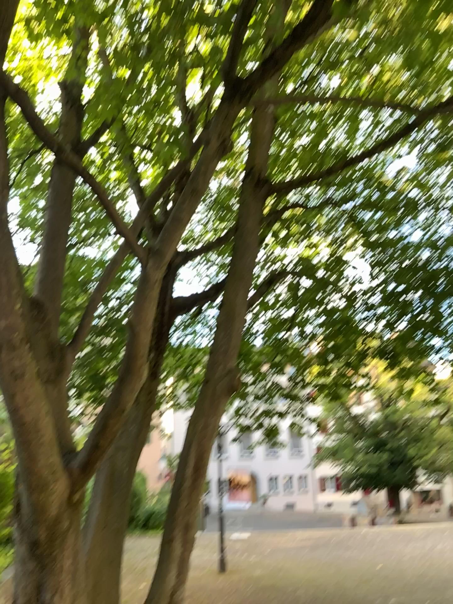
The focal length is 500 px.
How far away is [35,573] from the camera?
326 cm

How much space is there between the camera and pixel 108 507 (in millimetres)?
3525

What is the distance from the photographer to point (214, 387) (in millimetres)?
3781

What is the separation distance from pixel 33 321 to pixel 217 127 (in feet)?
4.72

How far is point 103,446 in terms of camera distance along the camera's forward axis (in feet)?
10.1

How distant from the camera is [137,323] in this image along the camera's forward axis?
284cm

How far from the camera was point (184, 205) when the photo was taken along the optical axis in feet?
9.10

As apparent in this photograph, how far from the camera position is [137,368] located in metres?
2.87

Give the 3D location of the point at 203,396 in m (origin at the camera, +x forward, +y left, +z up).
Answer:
(3.78, 0.17, -0.75)

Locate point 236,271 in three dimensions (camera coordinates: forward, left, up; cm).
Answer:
(398, -8, 19)

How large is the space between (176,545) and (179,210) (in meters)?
2.41

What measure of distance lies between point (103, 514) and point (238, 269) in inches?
79.6

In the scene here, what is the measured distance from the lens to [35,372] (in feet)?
8.87

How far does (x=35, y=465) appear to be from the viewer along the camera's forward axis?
9.73ft

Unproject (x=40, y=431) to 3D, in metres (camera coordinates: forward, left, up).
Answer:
(2.85, 1.05, -0.77)
